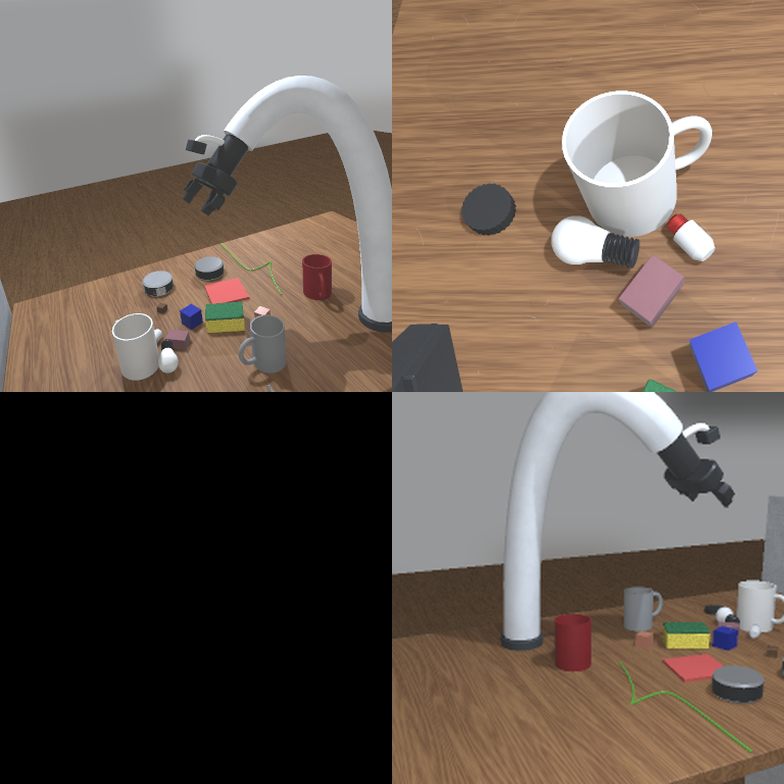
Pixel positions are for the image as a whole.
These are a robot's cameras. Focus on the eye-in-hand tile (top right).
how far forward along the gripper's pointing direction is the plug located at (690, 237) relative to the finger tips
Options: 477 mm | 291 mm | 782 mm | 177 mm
291 mm
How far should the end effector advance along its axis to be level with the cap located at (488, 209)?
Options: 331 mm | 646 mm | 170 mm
331 mm
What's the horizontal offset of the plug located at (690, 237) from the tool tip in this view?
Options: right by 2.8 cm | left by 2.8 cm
right by 2.8 cm
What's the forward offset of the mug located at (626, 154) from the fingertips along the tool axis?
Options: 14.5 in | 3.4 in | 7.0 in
14.5 in
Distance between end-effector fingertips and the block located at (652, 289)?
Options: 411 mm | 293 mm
293 mm
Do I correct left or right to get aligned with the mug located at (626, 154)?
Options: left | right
left
